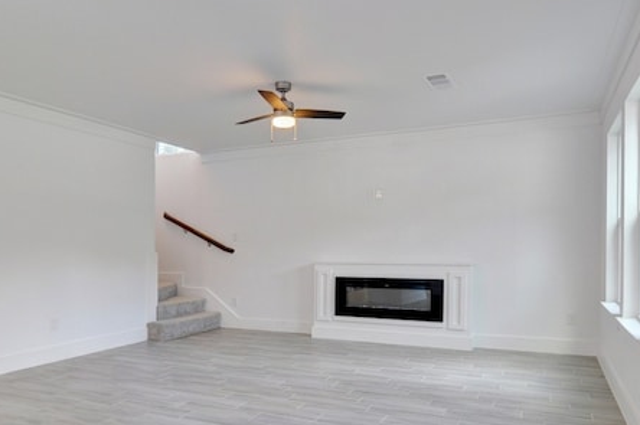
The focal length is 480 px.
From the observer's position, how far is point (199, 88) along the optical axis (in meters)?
4.37

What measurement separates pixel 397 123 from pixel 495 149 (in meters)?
1.17

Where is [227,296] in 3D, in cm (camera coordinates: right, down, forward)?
(-136, 123, 696)

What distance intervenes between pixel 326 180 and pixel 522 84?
2.83 meters

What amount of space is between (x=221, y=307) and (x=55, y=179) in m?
2.94

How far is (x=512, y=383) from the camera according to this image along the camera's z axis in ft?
13.1

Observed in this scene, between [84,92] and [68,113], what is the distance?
768mm

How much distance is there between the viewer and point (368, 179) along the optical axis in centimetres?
625

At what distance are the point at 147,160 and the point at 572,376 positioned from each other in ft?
17.5

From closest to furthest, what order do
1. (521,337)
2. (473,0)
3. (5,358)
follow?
(473,0) → (5,358) → (521,337)

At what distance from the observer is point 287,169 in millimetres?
6735

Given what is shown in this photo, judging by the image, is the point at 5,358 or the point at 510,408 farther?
the point at 5,358

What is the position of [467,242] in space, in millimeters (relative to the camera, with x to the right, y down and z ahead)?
(1751, 367, 5695)

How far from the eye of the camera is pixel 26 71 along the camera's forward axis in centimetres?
394

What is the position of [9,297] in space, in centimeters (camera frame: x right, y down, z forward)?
(-295, 81, 450)

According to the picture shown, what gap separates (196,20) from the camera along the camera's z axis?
10.2ft

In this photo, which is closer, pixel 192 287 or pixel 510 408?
pixel 510 408

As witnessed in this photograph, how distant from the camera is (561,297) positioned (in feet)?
17.1

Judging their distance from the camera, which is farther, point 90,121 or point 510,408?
point 90,121

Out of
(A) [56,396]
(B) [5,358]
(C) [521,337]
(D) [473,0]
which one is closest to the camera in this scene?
(D) [473,0]

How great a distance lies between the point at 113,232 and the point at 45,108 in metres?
1.51

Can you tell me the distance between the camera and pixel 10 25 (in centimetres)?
316

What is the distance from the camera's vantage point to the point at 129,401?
355cm
